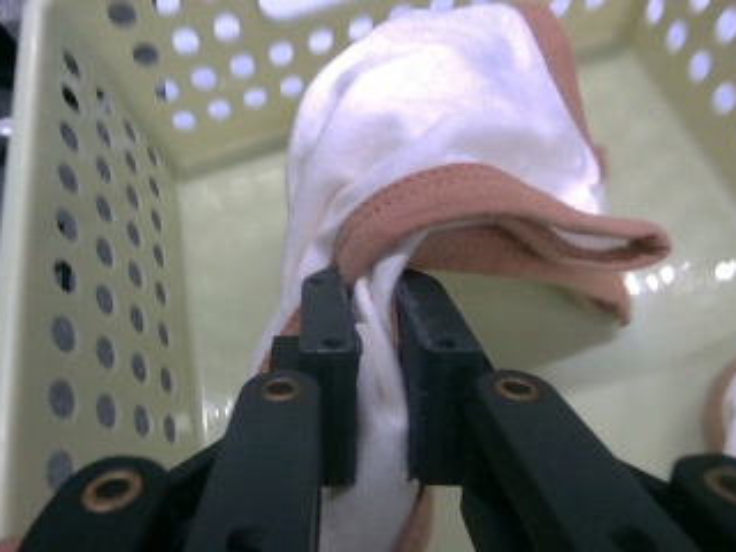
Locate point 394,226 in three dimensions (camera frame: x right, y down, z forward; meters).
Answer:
(0.005, -0.009, 0.095)

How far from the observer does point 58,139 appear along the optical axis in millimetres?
126

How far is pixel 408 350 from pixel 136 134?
0.14m

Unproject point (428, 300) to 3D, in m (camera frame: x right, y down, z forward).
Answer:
(0.011, 0.004, 0.092)

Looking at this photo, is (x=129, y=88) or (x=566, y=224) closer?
(x=566, y=224)

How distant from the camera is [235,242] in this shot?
0.19m

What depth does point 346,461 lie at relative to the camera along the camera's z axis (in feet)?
0.26

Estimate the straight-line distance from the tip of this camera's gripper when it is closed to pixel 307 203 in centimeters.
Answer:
3.0

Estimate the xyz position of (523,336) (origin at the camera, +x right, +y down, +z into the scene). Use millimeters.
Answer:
(49, 20, 165)

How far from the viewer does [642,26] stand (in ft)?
0.64

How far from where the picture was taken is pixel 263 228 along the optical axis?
0.630 feet

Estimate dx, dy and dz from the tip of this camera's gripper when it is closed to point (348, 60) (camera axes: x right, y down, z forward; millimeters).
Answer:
(-5, -64, 16)

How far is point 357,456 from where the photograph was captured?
0.08 m

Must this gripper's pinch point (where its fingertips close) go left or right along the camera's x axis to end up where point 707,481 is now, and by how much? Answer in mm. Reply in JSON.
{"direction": "right", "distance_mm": 37}

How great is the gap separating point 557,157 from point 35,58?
13.8 cm

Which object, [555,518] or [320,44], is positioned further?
[320,44]

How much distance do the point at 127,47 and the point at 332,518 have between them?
16.0 cm

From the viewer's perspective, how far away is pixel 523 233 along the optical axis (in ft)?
0.35

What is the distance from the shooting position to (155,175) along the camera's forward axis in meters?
0.18

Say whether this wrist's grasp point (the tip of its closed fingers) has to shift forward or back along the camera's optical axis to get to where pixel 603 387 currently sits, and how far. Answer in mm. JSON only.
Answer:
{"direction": "forward", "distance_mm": 42}

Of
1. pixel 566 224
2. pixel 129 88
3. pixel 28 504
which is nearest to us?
pixel 28 504

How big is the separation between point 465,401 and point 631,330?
0.11 m

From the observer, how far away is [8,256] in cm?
9.9

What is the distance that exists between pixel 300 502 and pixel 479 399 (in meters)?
0.03

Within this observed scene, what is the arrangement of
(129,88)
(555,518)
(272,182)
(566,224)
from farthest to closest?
(272,182) > (129,88) > (566,224) > (555,518)

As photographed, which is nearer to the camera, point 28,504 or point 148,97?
point 28,504

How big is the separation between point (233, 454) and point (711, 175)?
0.19m
